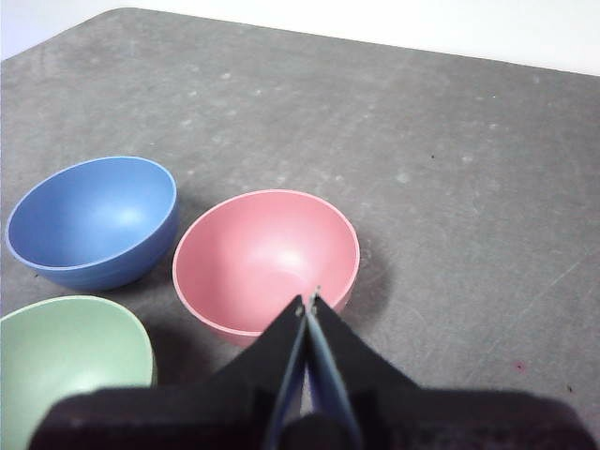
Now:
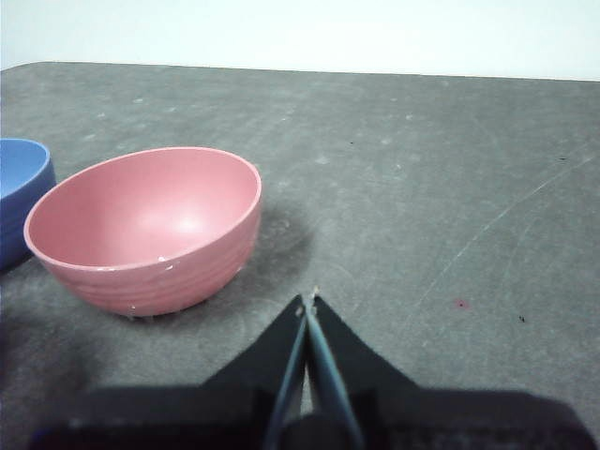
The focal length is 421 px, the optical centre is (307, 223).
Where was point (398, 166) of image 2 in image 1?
[477, 194]
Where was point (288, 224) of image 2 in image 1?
[370, 255]
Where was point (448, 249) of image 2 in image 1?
[515, 304]
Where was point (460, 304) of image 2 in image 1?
[518, 366]
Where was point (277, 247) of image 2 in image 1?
[360, 281]
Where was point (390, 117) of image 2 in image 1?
[474, 125]
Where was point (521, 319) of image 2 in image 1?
[569, 388]
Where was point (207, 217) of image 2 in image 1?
[303, 249]
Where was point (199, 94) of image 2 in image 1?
[282, 71]
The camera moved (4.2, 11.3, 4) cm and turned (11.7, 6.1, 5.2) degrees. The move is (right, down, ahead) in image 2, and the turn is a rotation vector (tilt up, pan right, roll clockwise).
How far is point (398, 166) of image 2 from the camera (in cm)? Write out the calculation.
In image 1: (477, 194)
Lens distortion: small
Corrected for the turn = (477, 194) rotated by (-11.7, -6.1, -5.2) degrees = (428, 267)
Parallax in y = 267 - 166 = 101 px
Pixels from centre = 267 - 223 = 44 px
Depth = (focal length * move down - pixels from centre * move ahead) / parallax = (421 * 11.3 - 44 * 4) / 101 = (4757.3 - 176) / 101 = 4581.3 / 101 = 45.4 cm
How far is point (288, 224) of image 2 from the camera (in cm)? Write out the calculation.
In image 1: (370, 255)
Lens distortion: small
Corrected for the turn = (370, 255) rotated by (-11.7, -6.1, -5.2) degrees = (333, 339)
Parallax in y = 339 - 224 = 115 px
Pixels from centre = 339 - 223 = 116 px
Depth = (focal length * move down - pixels from centre * move ahead) / parallax = (421 * 11.3 - 116 * 4) / 115 = (4757.3 - 464) / 115 = 4293.3 / 115 = 37.3 cm
